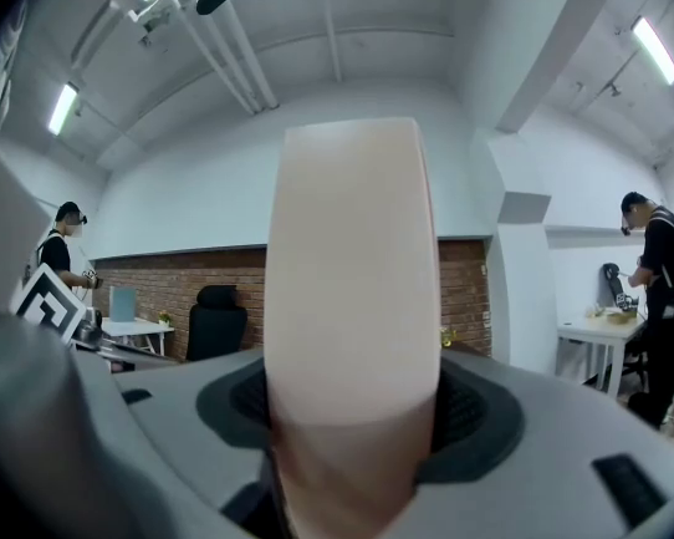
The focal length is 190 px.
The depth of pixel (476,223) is 97.7 cm.
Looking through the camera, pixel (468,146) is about 103.8 cm away.
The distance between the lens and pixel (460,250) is 110.3 cm.
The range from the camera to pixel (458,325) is 105.6 cm.
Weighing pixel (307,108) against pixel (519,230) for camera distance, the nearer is pixel (519,230).
